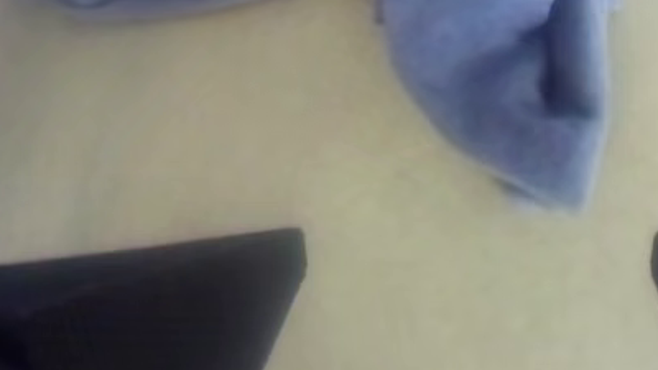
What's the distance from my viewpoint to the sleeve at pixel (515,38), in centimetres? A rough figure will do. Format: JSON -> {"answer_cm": 17}
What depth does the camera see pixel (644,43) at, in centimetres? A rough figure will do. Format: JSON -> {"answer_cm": 15}
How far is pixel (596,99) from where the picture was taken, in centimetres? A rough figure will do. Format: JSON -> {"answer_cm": 15}
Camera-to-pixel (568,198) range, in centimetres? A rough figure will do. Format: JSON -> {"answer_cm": 15}
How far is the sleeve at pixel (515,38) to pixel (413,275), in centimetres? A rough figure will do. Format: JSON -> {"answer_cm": 8}
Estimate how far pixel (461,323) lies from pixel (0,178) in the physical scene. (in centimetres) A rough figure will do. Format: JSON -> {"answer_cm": 35}
